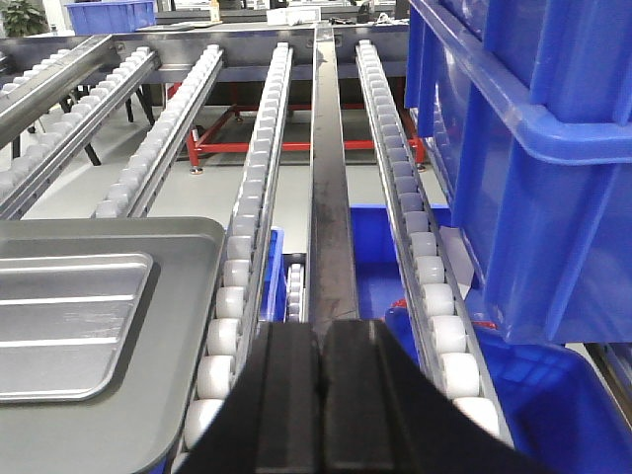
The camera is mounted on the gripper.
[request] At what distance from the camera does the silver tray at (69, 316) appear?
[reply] 37.9 cm
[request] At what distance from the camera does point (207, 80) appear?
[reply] 87.7 cm
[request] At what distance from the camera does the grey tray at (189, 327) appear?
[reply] 34.7 cm
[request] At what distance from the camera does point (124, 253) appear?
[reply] 43.9 cm
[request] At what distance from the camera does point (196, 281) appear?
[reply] 40.0 cm
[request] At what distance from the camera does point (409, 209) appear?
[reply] 47.2 cm
